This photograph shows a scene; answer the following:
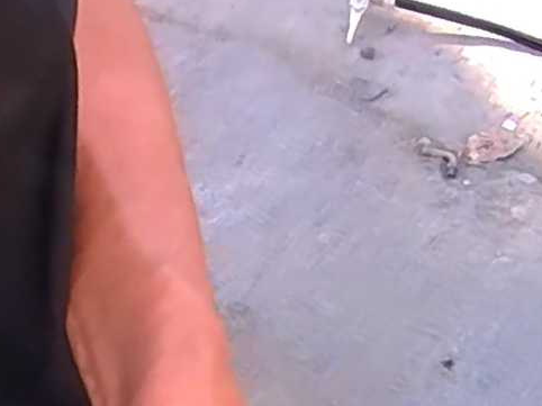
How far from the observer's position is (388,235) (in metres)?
0.555

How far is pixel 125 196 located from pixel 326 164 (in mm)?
341

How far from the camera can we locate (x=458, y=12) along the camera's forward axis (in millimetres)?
677

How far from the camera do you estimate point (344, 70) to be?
0.674 meters

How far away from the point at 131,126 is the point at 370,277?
0.278 meters

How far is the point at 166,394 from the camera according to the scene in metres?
0.234

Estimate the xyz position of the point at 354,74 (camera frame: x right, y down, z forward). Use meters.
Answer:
(0.074, -0.112, 0.668)

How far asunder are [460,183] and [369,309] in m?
0.132

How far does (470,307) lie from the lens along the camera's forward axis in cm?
50.9

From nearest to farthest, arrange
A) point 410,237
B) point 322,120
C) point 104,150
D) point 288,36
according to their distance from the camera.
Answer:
point 104,150, point 410,237, point 322,120, point 288,36

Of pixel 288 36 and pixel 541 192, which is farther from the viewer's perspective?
pixel 288 36

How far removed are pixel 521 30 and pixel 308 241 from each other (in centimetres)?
28.1

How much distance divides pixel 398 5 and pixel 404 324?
1.049ft

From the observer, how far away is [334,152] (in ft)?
1.992

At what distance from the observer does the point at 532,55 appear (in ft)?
2.111

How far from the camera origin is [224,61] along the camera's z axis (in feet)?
2.287

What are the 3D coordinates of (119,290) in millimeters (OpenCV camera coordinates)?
(-51, 30, 265)

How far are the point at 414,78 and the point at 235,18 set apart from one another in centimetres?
20.5

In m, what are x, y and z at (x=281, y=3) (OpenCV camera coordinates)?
(0.012, -0.193, 0.752)

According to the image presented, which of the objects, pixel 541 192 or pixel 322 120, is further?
pixel 322 120

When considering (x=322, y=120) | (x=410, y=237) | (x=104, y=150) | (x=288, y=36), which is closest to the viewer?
(x=104, y=150)

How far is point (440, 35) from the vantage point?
67.8cm

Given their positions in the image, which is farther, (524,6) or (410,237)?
(524,6)
